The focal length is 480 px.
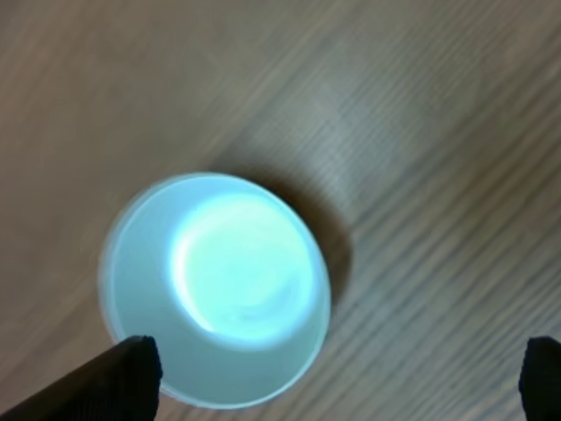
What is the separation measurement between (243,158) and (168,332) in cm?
11.4

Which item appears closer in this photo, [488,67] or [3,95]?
[488,67]

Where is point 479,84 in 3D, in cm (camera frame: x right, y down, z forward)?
(10.7, -6.8, 24.2)

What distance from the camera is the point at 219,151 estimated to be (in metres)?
0.287

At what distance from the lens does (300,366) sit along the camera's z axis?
25.8 cm

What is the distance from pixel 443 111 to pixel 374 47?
5.2 centimetres

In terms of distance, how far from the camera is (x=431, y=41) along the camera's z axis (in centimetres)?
24.6

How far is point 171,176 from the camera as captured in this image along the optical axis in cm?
29.8

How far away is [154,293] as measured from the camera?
0.297 metres

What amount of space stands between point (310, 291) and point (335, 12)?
0.160 meters

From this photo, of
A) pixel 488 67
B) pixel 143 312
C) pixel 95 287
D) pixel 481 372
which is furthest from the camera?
pixel 95 287

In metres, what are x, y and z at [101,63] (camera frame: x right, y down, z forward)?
(-0.109, -0.091, 0.302)

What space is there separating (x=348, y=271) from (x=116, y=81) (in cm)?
18.3

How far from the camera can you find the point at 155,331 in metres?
0.295

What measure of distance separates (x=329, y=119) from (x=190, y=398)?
0.570 ft

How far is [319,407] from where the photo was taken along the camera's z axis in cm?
29.0

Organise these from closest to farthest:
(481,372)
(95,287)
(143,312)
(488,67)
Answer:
(488,67) → (481,372) → (143,312) → (95,287)

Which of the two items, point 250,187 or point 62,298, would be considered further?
point 62,298

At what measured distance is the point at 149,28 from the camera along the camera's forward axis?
0.952ft

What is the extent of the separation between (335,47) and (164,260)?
161mm

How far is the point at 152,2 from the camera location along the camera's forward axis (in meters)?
0.288

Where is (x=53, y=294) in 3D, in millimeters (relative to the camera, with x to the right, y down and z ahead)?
(-148, 55, 332)

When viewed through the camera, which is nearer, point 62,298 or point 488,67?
point 488,67
